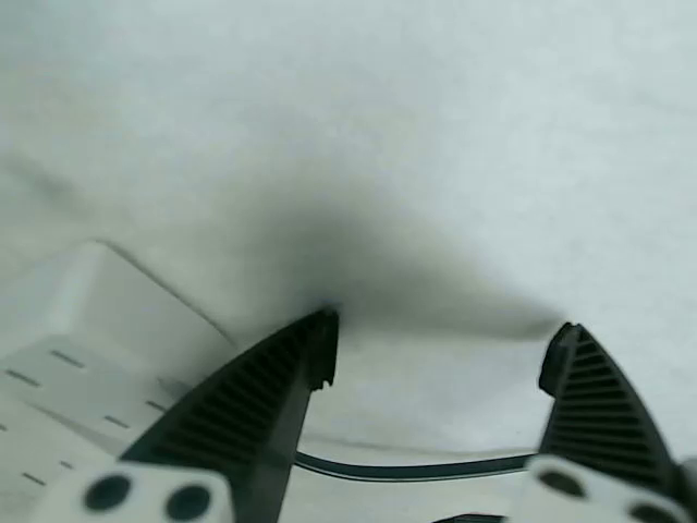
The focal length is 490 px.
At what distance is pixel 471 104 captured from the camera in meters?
0.088

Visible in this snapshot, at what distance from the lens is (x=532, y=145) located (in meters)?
0.094

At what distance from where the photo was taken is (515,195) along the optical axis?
10.3 cm

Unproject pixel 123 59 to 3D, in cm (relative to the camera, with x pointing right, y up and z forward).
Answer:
(-3.7, 3.3, 8.4)

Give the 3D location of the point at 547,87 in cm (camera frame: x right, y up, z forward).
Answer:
(3.5, 2.9, 8.5)

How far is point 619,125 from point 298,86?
58mm

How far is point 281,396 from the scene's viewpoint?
0.101 m

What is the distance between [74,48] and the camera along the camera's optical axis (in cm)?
8.2

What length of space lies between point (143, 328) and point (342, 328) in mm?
52

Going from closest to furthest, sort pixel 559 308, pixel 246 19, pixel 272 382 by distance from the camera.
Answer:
1. pixel 246 19
2. pixel 272 382
3. pixel 559 308

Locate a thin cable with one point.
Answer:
(414, 470)

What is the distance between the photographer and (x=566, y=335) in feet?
0.387

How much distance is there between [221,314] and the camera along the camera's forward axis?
0.135 metres

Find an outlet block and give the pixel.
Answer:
(88, 328)

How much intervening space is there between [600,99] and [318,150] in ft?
0.167

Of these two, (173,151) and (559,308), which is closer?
(173,151)

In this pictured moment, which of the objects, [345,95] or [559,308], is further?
[559,308]

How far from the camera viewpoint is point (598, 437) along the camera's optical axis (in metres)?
0.087

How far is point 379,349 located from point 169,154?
3.19 inches
